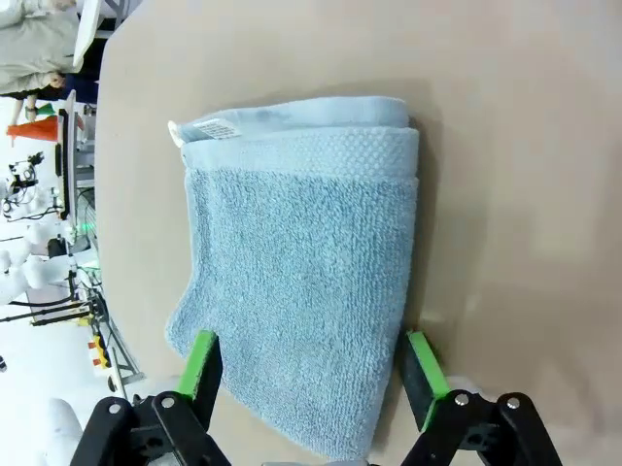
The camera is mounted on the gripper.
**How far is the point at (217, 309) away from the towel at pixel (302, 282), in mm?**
89 millimetres

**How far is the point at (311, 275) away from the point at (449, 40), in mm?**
111 millimetres

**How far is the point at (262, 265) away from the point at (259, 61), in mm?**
125 millimetres

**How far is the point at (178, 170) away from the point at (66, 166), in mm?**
1400 millimetres

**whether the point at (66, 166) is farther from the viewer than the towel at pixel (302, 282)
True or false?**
True

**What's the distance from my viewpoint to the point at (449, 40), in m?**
0.113 metres

